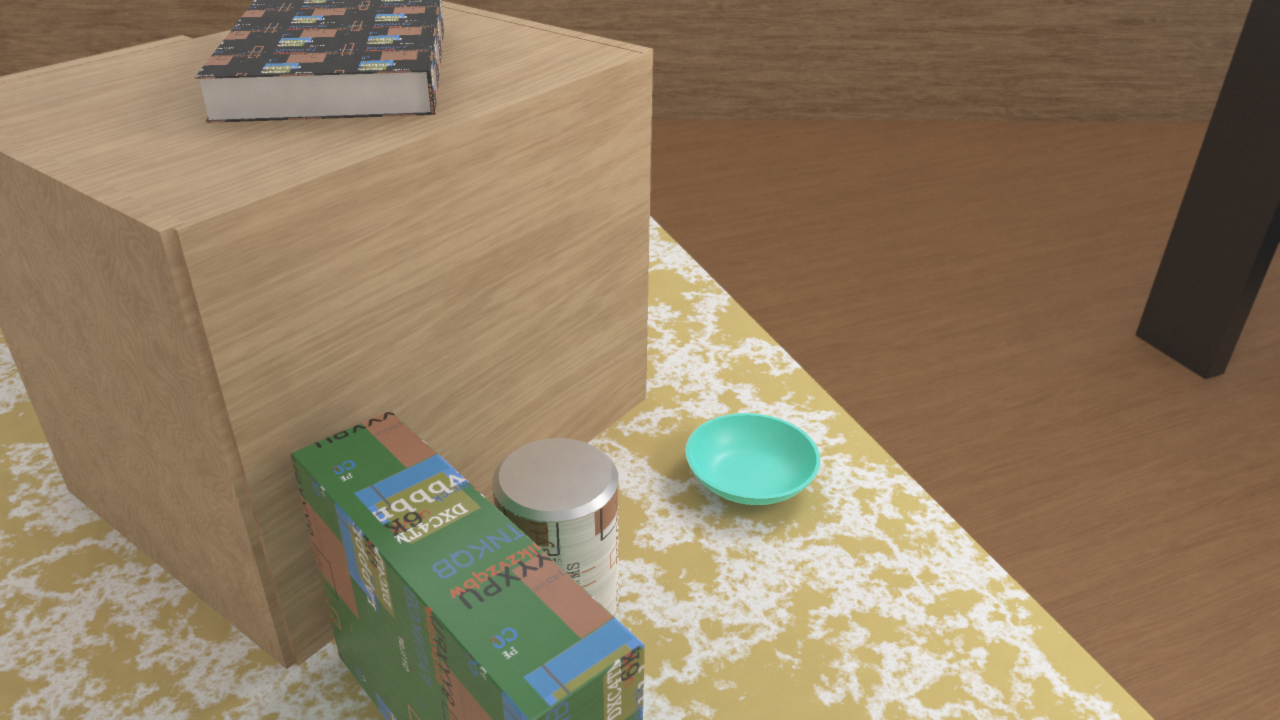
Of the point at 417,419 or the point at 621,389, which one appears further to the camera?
the point at 621,389

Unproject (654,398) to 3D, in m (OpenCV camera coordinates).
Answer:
(0.012, 0.033, 0.817)

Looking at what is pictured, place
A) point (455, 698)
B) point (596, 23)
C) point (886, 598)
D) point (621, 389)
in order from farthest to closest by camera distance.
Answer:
point (596, 23)
point (621, 389)
point (886, 598)
point (455, 698)

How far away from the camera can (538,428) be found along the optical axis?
70.2 cm

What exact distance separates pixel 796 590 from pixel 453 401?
0.26 meters

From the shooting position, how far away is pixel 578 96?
0.61 meters

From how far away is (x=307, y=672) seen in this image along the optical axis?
1.901 ft

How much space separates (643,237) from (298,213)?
12.13 inches

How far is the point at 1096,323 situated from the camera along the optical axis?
244.7 centimetres

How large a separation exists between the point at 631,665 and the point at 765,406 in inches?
17.02

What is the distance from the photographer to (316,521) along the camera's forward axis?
509 millimetres

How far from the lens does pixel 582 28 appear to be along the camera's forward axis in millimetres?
3461

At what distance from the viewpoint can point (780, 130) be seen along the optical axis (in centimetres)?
356.6

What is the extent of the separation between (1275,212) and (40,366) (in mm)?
2217

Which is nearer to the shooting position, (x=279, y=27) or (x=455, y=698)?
(x=455, y=698)

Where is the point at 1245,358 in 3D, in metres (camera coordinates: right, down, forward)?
(1.454, -0.004, 2.320)

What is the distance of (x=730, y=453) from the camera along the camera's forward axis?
749 mm
